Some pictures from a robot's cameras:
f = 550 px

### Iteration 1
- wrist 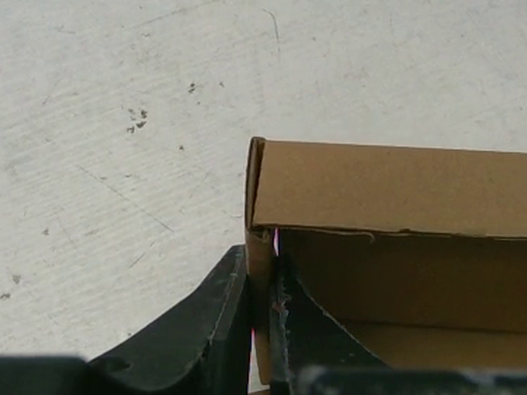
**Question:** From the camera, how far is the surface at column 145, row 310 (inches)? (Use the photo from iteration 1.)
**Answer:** Estimated at 7.4 inches.

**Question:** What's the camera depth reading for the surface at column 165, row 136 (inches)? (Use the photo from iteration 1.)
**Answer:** I'd estimate 8.6 inches.


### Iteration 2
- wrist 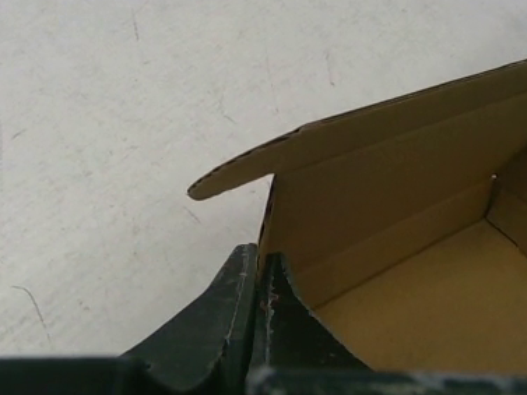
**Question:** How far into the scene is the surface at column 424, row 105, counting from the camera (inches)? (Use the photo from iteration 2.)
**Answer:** That's 4.9 inches.

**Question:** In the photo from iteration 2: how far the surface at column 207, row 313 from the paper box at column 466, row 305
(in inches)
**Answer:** Approximately 5.8 inches.

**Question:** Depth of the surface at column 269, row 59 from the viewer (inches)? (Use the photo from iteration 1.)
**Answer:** Roughly 9.1 inches from the viewpoint.

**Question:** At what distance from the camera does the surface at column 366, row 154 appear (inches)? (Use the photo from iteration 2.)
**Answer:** It's 5.2 inches away.

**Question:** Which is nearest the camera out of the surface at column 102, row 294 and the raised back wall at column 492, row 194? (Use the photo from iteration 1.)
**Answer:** The raised back wall at column 492, row 194.

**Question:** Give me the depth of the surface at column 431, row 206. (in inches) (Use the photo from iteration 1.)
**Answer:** 4.4 inches.

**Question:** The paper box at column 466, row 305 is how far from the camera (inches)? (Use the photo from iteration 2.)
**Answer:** The depth is 8.4 inches.

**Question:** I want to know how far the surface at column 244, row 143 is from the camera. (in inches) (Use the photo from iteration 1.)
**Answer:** That's 8.4 inches.

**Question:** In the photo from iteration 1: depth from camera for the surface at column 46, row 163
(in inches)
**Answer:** 8.5 inches.

